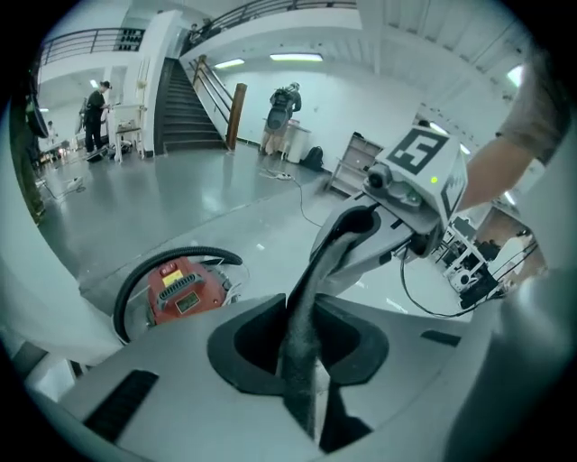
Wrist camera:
Report the depth value at the point at <201, 222>. I need it in m.
roughly 0.67 m
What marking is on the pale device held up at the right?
It has a square black-and-white marker on it, like a fiducial tag.
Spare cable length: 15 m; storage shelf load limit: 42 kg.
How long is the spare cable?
The spare cable is 15 m long.
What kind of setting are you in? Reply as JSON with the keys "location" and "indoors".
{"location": "large workshop-like room with a staircase", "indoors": true}
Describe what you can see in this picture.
A fisheye view of a large indoor room shows a gripper with dark jaws around a long, dark, thin item in the foreground, another device with a square black-and-white marker near someone's arm, a red machine with a black hose on the floor, and people and a staircase further back.
